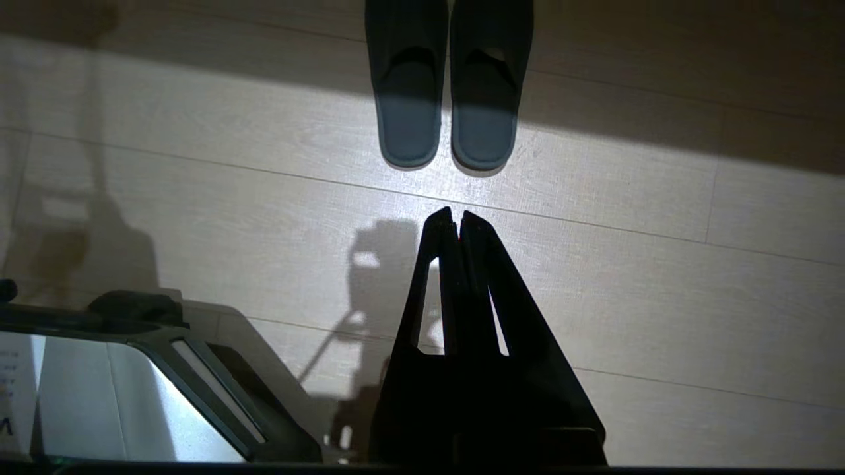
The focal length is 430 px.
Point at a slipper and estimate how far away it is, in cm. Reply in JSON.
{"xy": [406, 22], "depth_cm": 52.1}
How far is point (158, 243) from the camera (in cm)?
55.8
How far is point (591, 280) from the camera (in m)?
0.572
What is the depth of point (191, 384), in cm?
32.7
